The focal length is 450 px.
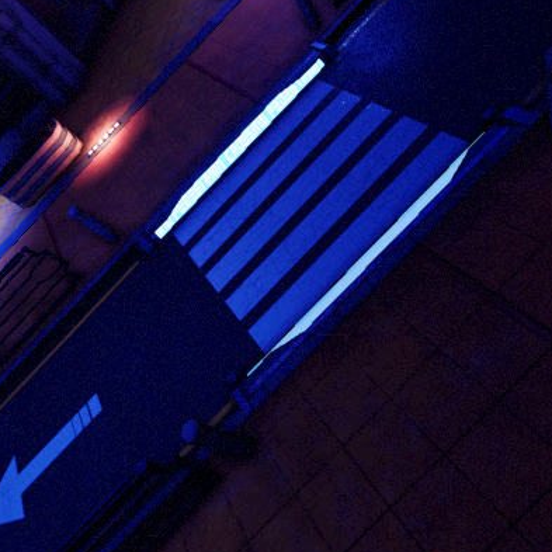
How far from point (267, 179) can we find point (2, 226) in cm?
815

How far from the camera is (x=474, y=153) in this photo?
546 cm

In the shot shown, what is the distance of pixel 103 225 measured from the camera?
8.14 m

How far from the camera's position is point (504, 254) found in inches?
188

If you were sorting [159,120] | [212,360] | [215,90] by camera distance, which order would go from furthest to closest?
[159,120], [215,90], [212,360]

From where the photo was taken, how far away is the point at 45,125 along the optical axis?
11000 mm

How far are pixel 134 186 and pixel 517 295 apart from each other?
727cm

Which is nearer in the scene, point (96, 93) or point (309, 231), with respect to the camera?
point (309, 231)

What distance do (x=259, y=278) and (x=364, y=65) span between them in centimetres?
406

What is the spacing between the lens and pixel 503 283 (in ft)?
15.3

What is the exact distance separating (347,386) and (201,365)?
2309 millimetres

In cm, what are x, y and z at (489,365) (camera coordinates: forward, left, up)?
(440, -202, -84)

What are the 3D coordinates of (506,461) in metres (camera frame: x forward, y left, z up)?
(4.02, -1.97, -1.58)

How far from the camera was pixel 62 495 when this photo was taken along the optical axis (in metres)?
6.64

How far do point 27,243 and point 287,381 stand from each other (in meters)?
8.03

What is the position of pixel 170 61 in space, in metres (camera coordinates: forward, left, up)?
(10.78, 2.62, 5.33)

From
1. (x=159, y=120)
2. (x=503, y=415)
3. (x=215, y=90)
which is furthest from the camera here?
(x=159, y=120)

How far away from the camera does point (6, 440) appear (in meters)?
7.85

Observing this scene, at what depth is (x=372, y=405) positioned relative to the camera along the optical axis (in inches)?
188

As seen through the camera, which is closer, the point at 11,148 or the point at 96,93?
the point at 96,93

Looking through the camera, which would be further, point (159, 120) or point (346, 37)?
point (159, 120)

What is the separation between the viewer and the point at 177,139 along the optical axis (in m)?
9.01

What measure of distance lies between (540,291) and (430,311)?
3.37 ft
